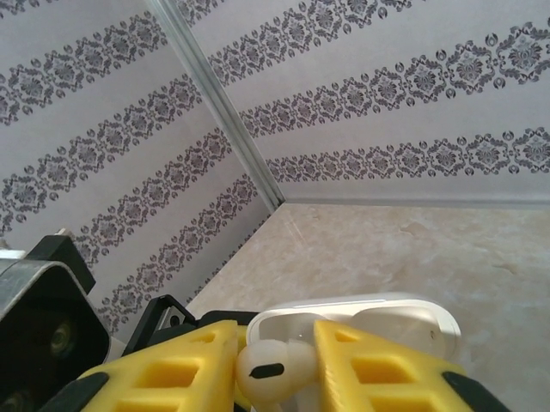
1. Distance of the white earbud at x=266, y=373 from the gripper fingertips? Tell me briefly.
The gap from the gripper tips to the white earbud at x=266, y=373 is around 16 mm.
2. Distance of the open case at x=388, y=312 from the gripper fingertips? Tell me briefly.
The gap from the gripper tips to the open case at x=388, y=312 is around 31 mm.
